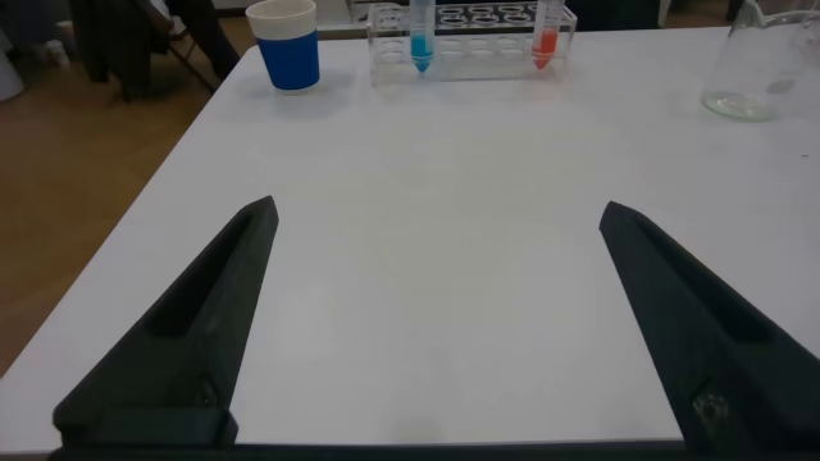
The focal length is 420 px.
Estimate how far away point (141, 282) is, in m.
0.29
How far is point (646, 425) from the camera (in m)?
0.21
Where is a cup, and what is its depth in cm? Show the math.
Position in the image: (279, 18)
Endpoints: (259, 46), (317, 43)
Apparent span = √((317 - 259)² + (46 - 43)²) = 58 px
Real span ≈ 6.3 cm
Depth = focal length · real span / apparent span = 420 · 6.3 / 58 = 45.6 cm
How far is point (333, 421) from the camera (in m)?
0.22
